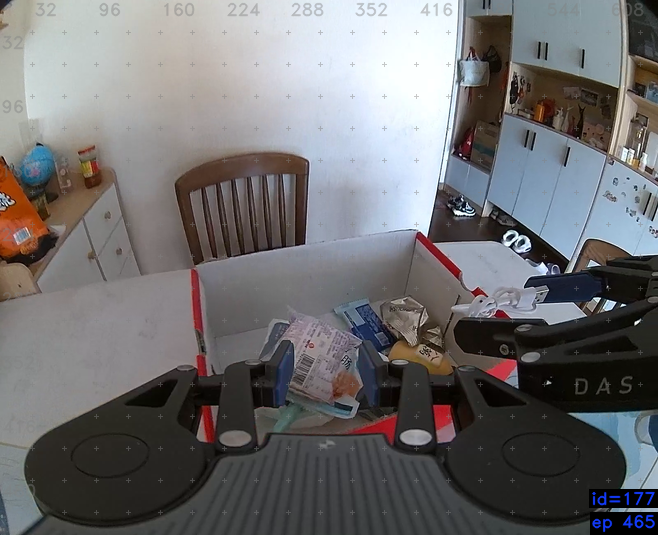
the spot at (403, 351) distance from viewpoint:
31cm
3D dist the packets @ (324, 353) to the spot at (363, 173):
101cm
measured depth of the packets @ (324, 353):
26cm
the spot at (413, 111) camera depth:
104cm
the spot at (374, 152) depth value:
111cm
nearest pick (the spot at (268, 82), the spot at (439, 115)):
the spot at (268, 82)
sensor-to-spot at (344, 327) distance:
39cm
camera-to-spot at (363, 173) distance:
115cm
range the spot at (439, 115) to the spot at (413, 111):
13cm
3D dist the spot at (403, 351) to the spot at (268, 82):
93cm
